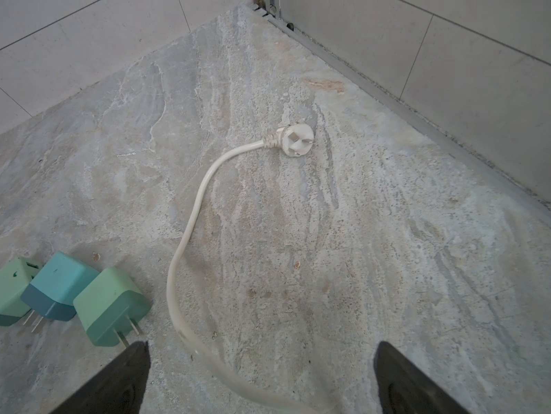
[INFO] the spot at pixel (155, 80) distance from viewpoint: 35 centimetres.
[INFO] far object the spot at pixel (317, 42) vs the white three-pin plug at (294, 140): The spot at pixel (317, 42).
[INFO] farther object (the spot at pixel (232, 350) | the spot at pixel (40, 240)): The spot at pixel (40, 240).
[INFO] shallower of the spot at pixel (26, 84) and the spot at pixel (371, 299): The spot at pixel (371, 299).
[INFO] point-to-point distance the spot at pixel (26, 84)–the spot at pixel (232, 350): 50 centimetres.
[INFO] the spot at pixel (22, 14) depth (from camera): 31 centimetres.
